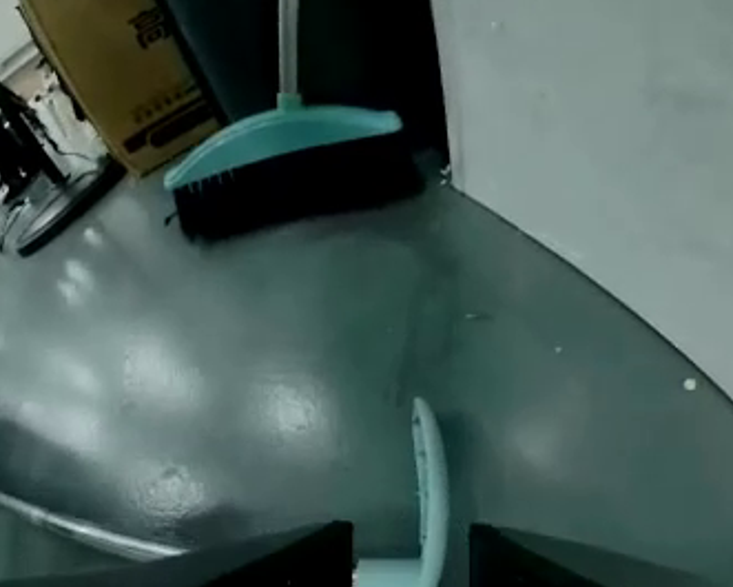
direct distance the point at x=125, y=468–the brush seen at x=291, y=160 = 31 centimetres
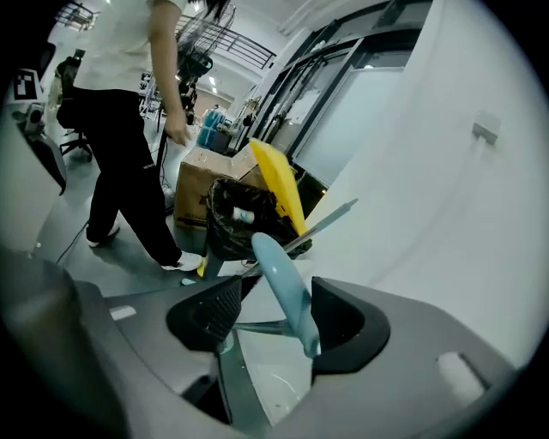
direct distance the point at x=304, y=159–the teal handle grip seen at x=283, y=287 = 125 centimetres
